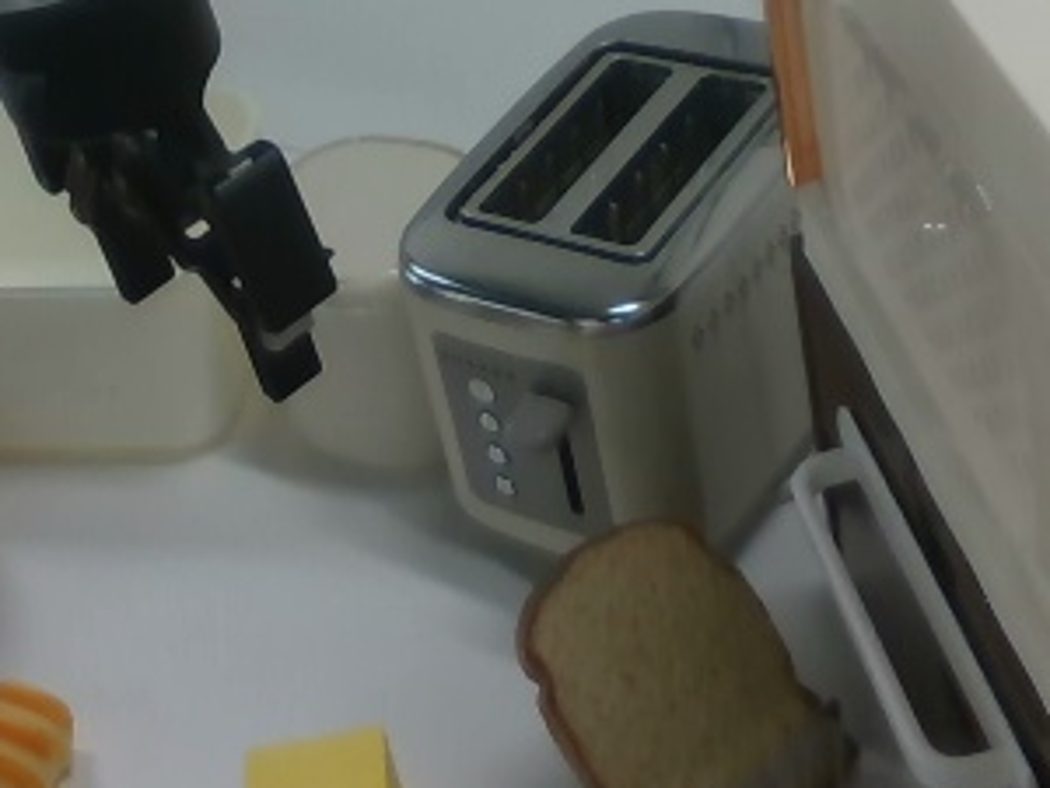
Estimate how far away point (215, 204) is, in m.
0.652
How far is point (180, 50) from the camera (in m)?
0.662
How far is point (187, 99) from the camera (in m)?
0.668
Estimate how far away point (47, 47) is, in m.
0.644
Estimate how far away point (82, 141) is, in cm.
66.5
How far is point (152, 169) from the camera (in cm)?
68.3
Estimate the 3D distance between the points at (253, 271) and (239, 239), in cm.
1.2
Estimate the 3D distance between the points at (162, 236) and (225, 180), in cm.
5.1
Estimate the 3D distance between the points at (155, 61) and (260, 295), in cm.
8.1
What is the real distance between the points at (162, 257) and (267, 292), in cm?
12.9
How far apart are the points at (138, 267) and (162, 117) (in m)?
0.131
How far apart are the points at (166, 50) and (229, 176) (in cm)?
4.4
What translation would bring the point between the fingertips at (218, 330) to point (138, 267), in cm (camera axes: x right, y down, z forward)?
-3.1, -2.1, 2.4
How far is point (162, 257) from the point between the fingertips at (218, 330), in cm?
4.5
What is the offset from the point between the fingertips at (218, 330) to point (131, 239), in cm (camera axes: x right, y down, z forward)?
-3.3, -3.2, 1.8
